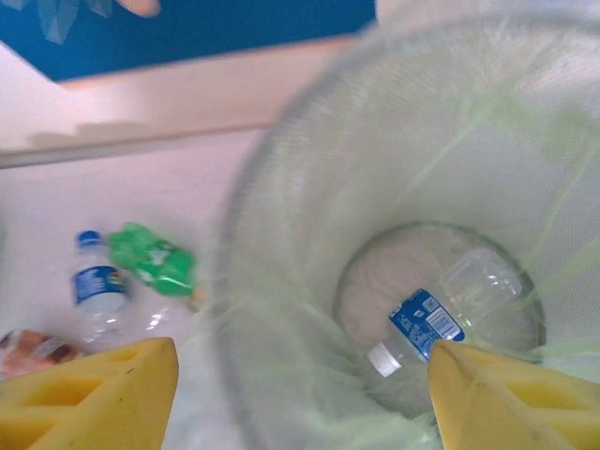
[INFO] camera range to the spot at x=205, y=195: 21 inches
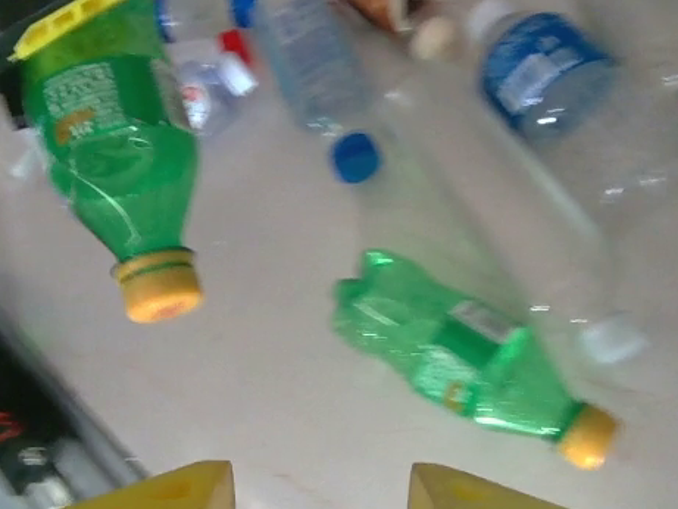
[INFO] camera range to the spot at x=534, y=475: 12 inches
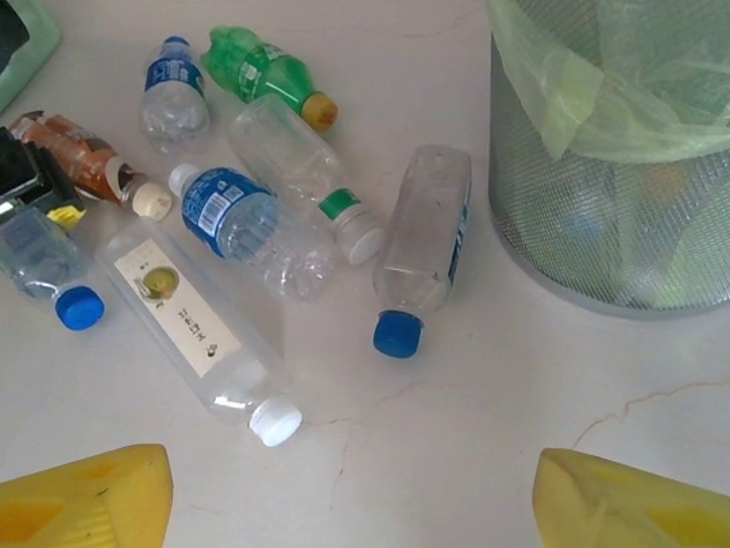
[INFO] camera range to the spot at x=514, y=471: 13 inches
